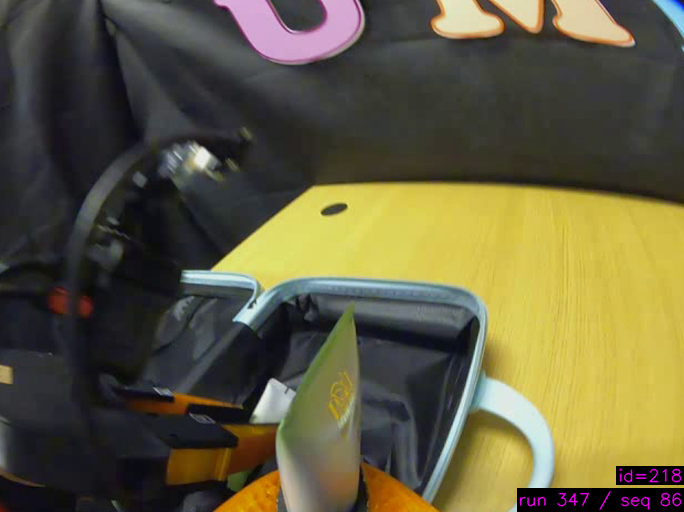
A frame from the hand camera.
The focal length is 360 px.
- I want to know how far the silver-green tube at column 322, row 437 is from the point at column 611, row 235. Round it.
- 58 centimetres.
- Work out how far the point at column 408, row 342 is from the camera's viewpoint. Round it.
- 34 centimetres.
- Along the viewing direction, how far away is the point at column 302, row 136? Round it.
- 71 centimetres.
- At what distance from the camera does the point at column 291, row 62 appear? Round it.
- 60 centimetres.
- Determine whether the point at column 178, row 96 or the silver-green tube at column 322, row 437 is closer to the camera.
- The silver-green tube at column 322, row 437.
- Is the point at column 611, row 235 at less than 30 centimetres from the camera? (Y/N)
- N.
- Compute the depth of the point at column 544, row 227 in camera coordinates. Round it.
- 50 centimetres.
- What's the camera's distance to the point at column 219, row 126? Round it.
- 75 centimetres.
